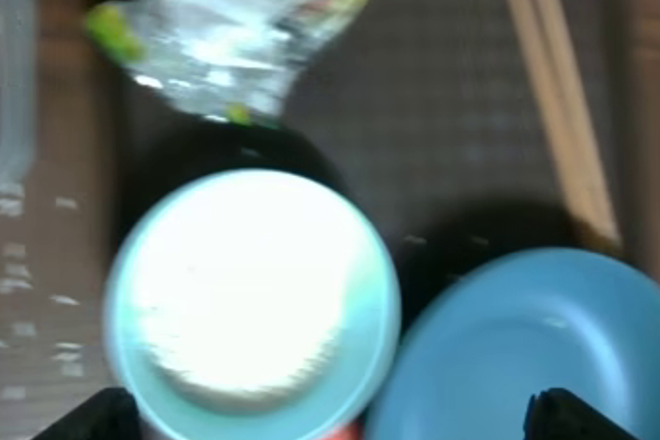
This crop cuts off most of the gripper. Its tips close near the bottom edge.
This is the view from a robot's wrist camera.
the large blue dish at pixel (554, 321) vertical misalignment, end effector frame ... 14.6 centimeters down
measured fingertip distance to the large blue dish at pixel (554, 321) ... 29.0 centimeters
